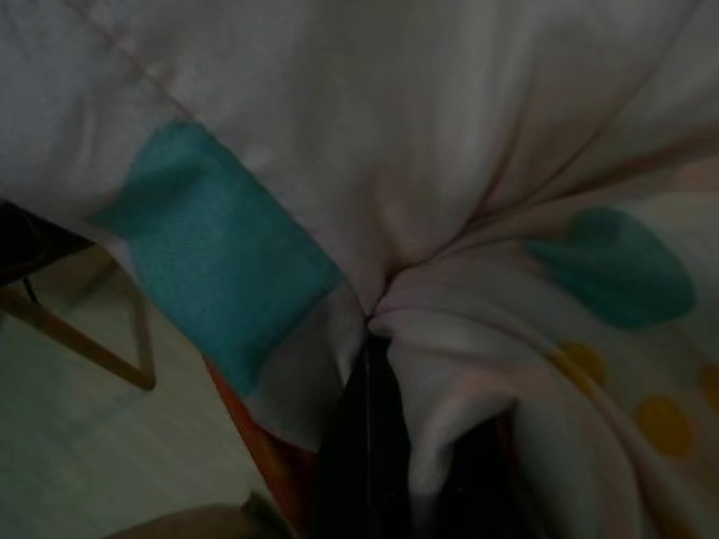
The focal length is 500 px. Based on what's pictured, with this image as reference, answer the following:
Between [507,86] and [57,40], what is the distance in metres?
0.067

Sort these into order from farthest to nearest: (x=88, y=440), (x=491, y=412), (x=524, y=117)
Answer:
1. (x=88, y=440)
2. (x=524, y=117)
3. (x=491, y=412)

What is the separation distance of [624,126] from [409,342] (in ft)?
0.189

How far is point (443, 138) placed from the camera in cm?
8.6

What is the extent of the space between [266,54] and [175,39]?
0.038 feet

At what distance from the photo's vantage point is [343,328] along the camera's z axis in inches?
3.39

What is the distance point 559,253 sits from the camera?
0.088 meters

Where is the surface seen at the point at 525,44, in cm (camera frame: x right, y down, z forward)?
(2.8, -3.8, 8.3)

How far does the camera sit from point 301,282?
3.16 inches

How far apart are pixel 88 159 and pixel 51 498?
3.181 ft

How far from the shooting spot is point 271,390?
84 mm

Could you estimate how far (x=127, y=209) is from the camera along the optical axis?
71 millimetres

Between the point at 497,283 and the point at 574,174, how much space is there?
30 millimetres

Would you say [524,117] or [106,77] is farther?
[524,117]

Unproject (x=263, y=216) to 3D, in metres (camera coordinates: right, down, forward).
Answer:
(-0.014, -0.008, 0.074)

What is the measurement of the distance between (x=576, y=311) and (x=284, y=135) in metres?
0.054

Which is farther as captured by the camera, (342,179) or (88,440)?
(88,440)

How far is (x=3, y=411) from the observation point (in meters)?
0.876

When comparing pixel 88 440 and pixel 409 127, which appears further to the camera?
pixel 88 440

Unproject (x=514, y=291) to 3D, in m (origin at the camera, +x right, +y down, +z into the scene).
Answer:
(0.025, 0.003, 0.082)

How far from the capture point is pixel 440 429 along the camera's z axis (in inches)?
2.56

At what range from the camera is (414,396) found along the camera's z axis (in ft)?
0.230

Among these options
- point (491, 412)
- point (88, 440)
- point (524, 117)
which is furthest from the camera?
point (88, 440)
